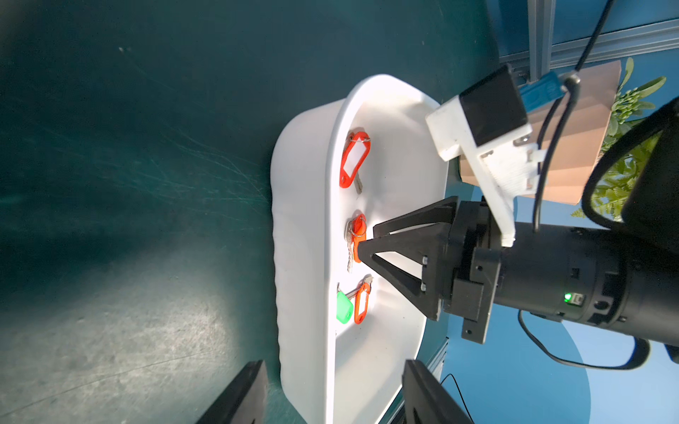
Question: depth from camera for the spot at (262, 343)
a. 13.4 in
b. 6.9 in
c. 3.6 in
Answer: b.

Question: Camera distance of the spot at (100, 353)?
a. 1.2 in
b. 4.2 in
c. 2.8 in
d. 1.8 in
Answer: b.

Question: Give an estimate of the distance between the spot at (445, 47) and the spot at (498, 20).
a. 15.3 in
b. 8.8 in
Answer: b.

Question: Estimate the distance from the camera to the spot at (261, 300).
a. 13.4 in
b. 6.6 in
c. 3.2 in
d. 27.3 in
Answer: b.

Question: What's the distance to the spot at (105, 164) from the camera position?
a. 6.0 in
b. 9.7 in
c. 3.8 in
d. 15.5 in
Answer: c.

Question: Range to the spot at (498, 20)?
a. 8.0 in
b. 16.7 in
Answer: b.

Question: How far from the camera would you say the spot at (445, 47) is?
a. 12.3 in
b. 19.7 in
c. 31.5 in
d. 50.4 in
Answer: a.

